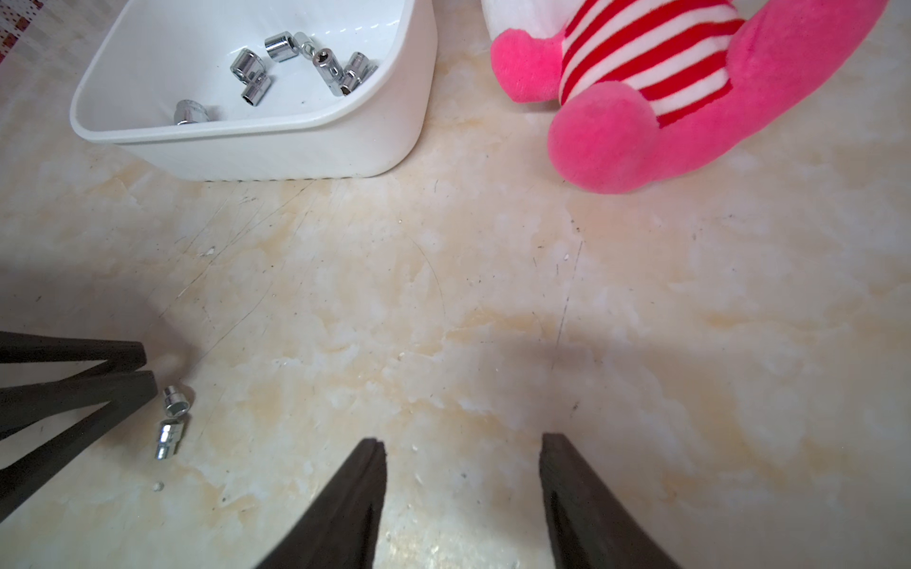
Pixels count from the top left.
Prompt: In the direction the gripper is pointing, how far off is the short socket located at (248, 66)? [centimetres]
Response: 25.9

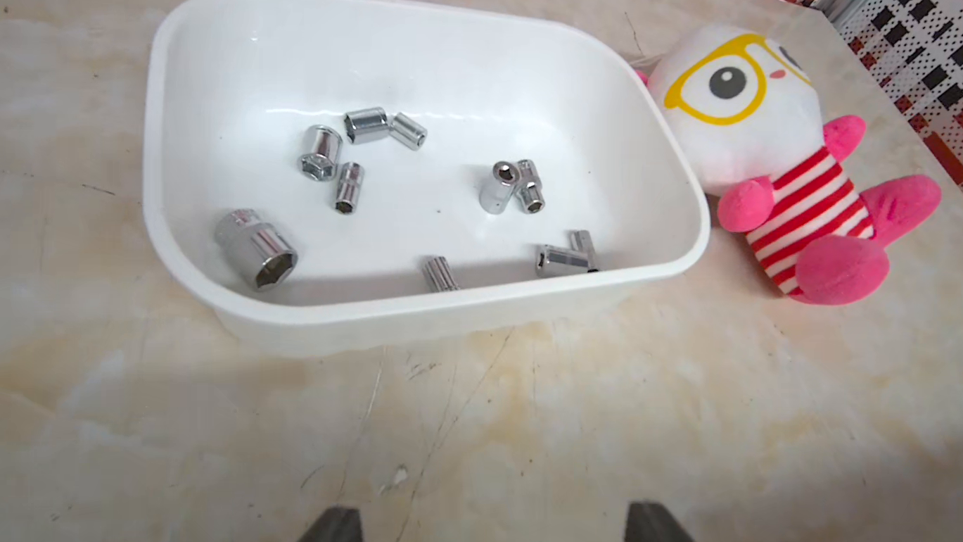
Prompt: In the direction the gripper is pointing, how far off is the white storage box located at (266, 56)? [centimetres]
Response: 19.7

